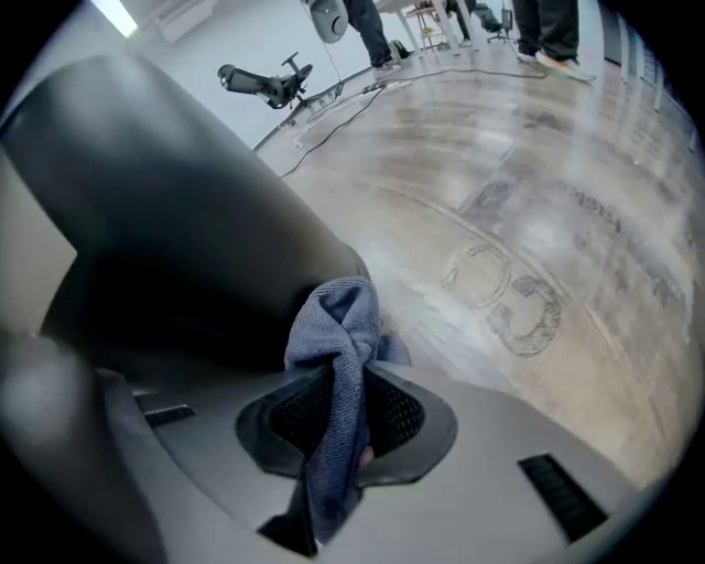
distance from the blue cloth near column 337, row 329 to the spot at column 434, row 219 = 15.8 cm
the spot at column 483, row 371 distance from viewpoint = 10.3 cm
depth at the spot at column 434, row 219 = 17.0 cm
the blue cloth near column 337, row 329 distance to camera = 10.2 cm
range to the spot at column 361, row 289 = 11.1 cm
